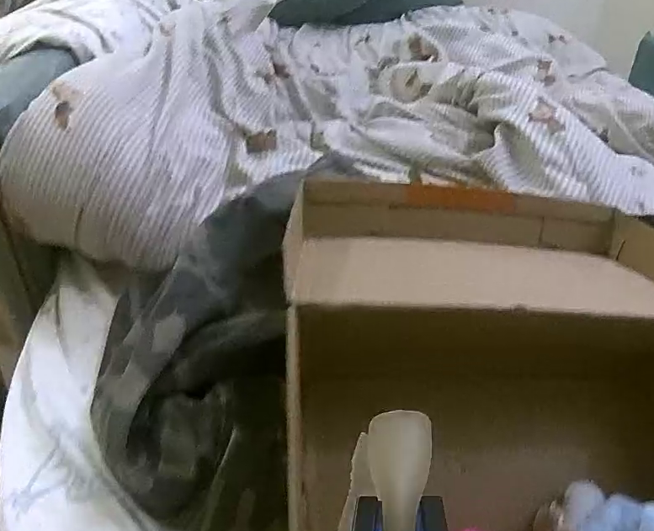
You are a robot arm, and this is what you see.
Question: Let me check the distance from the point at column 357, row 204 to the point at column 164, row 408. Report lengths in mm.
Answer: Around 223 millimetres, point to point.

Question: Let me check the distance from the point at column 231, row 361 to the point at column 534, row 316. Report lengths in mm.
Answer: Around 206 millimetres, point to point.

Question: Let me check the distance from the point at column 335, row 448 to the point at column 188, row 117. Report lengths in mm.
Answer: Around 397 millimetres, point to point.

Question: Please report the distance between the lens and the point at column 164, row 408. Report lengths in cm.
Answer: Maybe 33.3 centimetres.

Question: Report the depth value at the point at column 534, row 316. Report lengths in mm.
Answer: Depth: 276 millimetres.

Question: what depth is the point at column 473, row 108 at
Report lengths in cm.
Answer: It's about 65.8 centimetres away.

